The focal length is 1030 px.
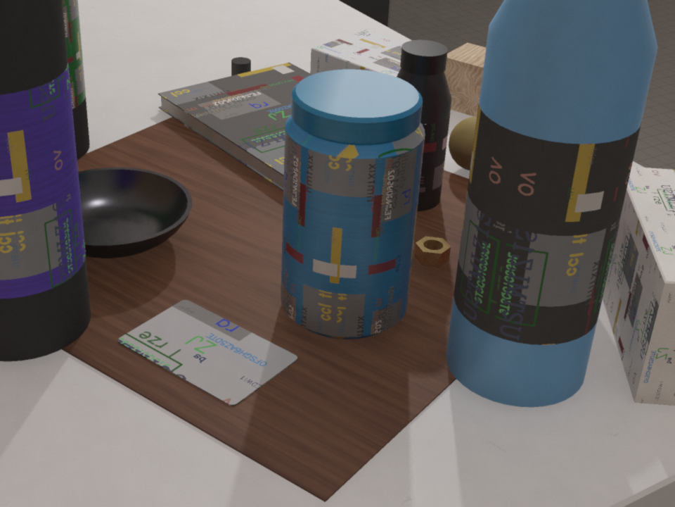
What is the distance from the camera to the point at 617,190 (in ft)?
1.566

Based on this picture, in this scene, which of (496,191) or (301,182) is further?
(301,182)

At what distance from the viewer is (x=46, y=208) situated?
509 millimetres

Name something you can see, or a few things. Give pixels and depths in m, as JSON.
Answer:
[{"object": "bowl", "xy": [129, 210], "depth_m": 0.676}, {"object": "jar", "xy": [350, 201], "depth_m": 0.521}]

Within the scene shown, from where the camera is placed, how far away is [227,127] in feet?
2.546

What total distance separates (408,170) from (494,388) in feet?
0.396

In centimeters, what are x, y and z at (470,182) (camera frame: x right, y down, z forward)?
(6.5, -3.5, 50.4)

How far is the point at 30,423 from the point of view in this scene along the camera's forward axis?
0.504 metres

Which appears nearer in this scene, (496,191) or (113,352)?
(496,191)

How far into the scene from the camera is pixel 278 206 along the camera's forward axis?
2.298ft

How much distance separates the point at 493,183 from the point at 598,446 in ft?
0.471

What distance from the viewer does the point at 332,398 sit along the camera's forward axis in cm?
53.0

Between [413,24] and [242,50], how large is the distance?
2810mm

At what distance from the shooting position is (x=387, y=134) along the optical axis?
50.9cm

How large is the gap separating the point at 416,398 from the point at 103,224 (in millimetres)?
248

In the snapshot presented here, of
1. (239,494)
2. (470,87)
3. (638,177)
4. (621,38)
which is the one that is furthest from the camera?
(470,87)

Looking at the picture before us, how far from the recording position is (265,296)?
1.990 feet

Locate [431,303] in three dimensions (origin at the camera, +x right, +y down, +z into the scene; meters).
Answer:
(0.056, 0.030, 0.608)
